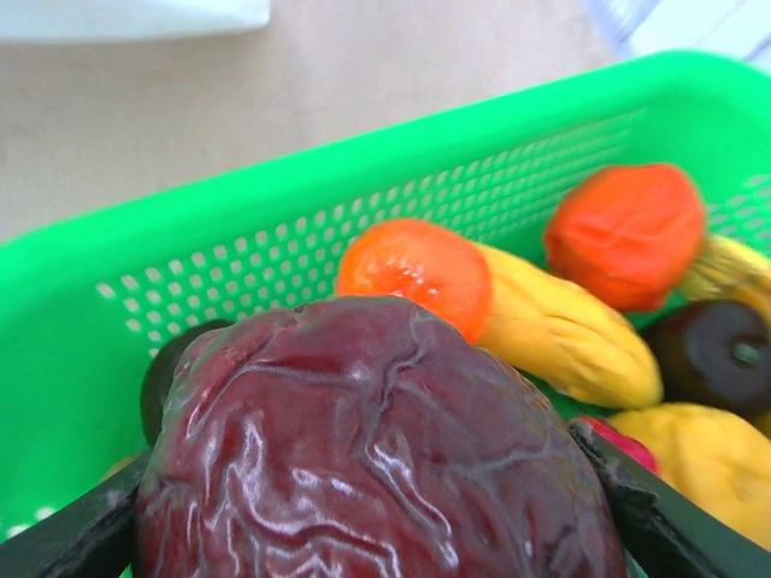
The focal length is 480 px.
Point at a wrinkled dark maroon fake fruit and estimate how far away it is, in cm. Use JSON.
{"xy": [374, 446], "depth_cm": 6.5}
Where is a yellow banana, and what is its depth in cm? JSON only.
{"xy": [560, 331], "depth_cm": 20.5}
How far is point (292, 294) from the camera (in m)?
0.196
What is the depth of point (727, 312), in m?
0.216
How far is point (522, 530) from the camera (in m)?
0.063
